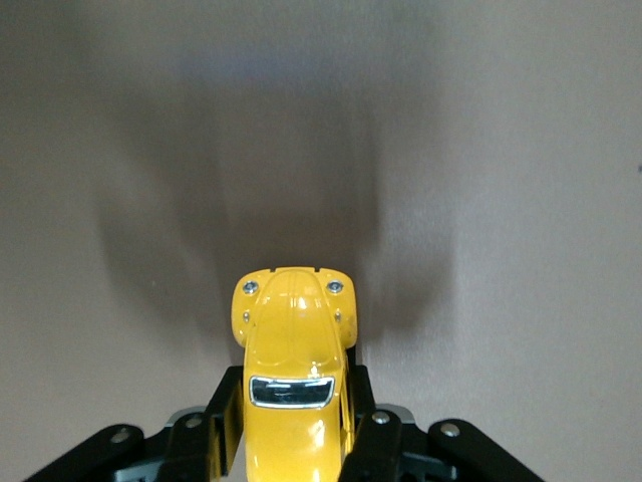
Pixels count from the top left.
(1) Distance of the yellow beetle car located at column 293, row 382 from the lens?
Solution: Somewhere near 12.4 centimeters.
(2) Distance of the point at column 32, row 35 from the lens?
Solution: Somewhere near 14.0 centimeters.
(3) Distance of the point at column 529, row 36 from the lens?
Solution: Somewhere near 13.1 centimeters.
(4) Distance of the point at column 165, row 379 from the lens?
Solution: Somewhere near 16.5 centimeters.
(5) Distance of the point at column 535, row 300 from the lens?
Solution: Somewhere near 15.0 centimeters.
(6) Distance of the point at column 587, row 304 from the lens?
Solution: Somewhere near 14.9 centimeters.
